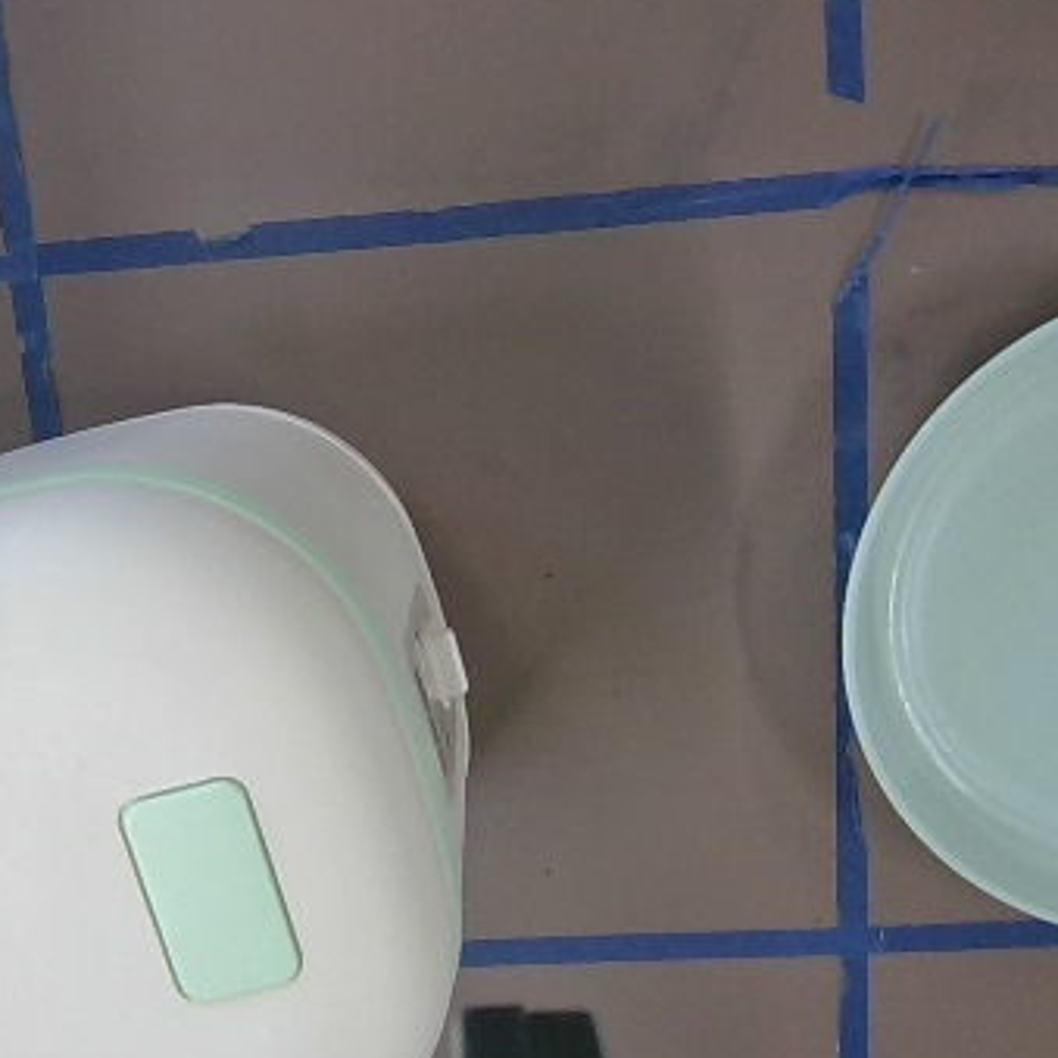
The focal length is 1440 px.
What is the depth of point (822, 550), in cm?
43.9
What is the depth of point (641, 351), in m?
0.427
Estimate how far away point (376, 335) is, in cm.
43.3
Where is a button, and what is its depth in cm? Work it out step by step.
Location: (195, 834)
Endpoints: (177, 789), (245, 994)
Span in pixels = sqrt((245 - 177)^2 + (994 - 789)^2) = 216 px
True span ≈ 4.4 cm
Depth = focal length * true span / span in pixels = 1440 * 4.4 / 216 = 29.3 cm
